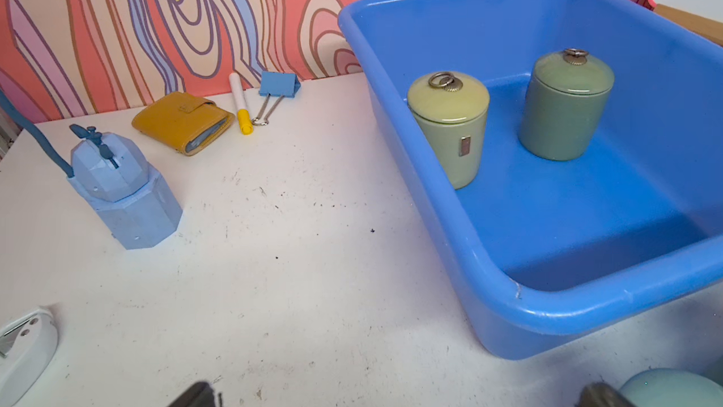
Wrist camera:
(1) What's the minimum gripper opening that fits around the green canister at (570, 85)?
Solution: Best guess: 3 in.
(2) Any idea how far the green canister at (570, 85) is from the yellow-green canister at (449, 97)?
Solution: roughly 5 in
